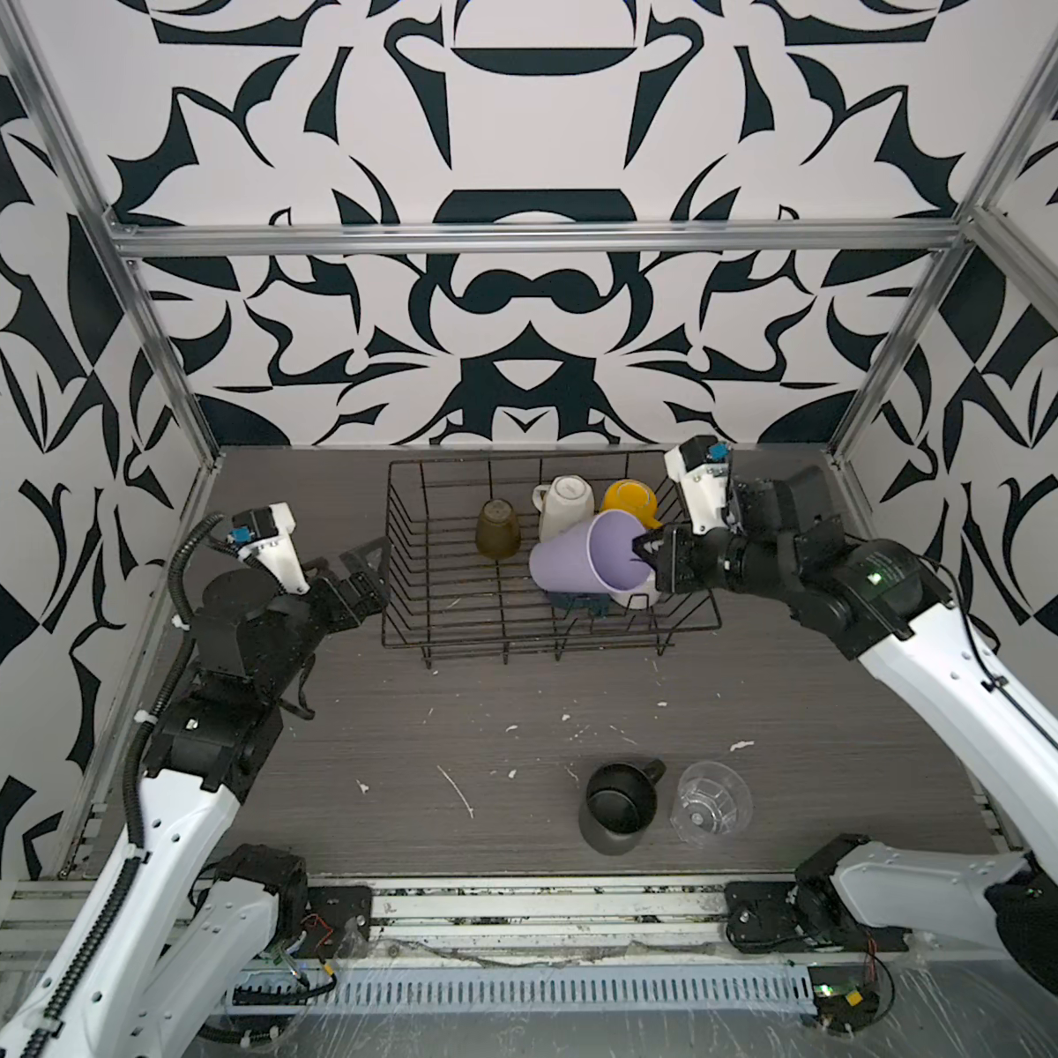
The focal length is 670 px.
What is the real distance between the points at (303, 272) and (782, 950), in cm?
107.6
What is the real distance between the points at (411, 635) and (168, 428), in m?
0.588
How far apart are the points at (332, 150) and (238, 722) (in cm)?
73.3
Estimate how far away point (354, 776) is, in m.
0.864
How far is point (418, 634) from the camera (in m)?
0.973
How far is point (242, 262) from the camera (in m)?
1.001
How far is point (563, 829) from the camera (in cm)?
82.3
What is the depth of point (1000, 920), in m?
0.455
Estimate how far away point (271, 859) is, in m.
0.676
